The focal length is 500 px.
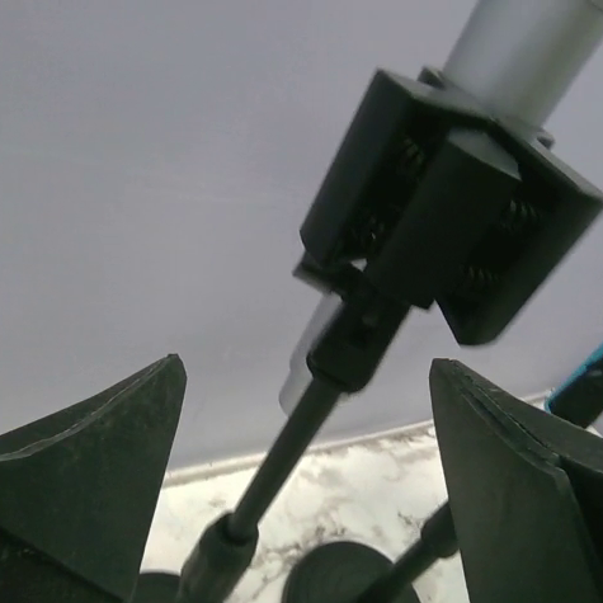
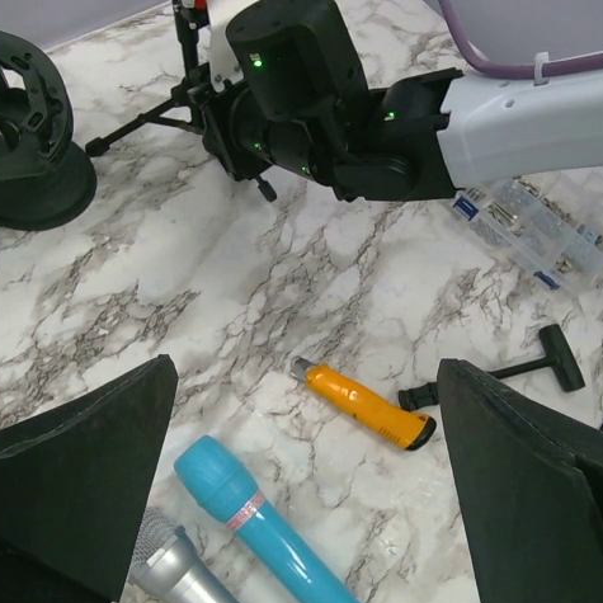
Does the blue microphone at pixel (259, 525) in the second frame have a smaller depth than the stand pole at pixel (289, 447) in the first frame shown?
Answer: no
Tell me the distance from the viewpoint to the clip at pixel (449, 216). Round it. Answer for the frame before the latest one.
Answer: 10 cm
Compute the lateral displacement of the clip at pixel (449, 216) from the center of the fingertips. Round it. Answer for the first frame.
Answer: right: 3 cm
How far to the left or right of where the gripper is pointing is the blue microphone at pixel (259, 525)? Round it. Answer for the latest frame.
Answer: left: 5 cm
